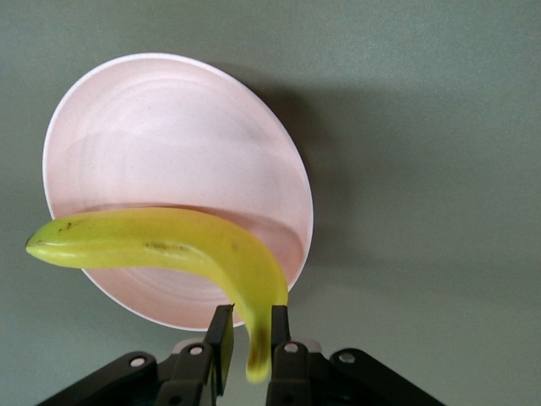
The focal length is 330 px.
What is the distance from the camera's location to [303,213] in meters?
0.214

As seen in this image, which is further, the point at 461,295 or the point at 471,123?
the point at 461,295

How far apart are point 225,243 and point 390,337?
155 millimetres

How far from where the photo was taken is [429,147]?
0.200 meters

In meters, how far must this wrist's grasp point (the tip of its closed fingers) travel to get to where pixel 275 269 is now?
0.035

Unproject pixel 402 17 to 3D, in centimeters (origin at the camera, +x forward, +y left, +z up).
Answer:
(18.0, -7.2, 10.4)

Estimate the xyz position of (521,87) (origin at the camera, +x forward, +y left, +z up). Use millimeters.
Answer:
(180, -138, 65)

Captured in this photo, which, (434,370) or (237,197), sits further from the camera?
(434,370)

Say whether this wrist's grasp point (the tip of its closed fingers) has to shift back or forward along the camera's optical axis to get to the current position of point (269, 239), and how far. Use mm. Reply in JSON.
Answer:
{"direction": "forward", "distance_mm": 74}

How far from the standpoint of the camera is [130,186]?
9.74 inches

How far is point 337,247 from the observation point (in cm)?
23.5

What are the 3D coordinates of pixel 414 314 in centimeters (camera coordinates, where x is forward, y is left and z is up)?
(24.0, -10.5, -8.1)

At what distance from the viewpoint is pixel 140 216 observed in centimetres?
21.9

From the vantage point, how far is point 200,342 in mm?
122

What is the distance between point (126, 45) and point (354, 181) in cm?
17.8

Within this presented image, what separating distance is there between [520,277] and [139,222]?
0.833ft

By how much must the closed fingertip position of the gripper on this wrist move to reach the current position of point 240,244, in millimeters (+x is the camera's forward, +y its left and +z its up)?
(29, 8, 36)

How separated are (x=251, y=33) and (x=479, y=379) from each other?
297 millimetres

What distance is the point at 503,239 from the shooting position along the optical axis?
209mm

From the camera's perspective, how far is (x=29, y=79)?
24.0 cm

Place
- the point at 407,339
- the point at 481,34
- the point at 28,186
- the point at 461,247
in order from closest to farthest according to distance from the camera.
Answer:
the point at 481,34
the point at 461,247
the point at 407,339
the point at 28,186

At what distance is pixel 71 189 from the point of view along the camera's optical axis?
0.804ft

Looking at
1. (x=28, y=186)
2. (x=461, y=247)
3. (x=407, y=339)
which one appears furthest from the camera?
(x=28, y=186)

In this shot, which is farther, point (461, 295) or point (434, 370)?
point (434, 370)

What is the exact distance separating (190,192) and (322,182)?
0.095m

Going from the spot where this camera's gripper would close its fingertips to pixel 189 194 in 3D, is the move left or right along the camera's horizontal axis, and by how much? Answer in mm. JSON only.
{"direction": "left", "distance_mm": 50}

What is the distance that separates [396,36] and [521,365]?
246mm
